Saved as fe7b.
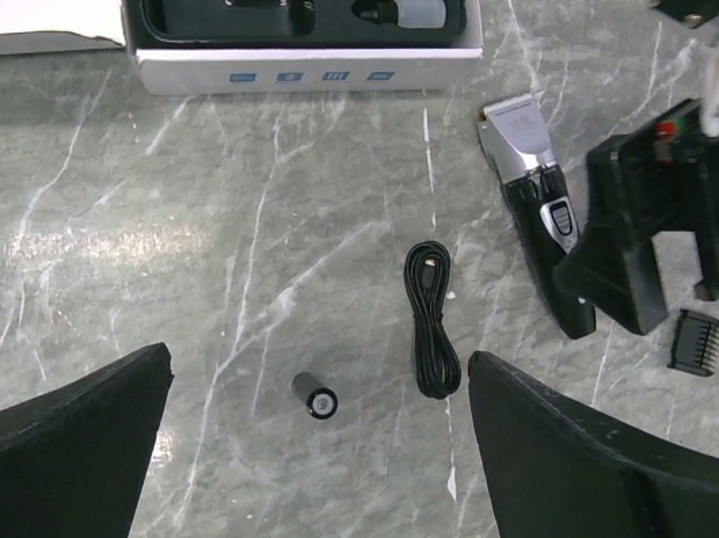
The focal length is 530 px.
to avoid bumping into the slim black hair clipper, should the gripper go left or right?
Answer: left
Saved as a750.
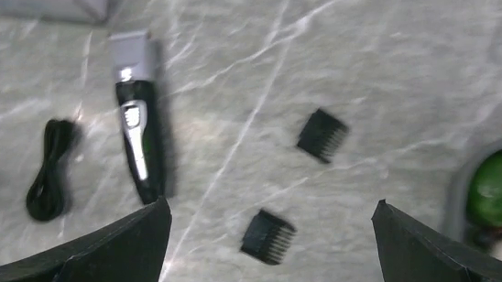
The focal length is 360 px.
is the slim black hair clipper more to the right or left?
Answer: left
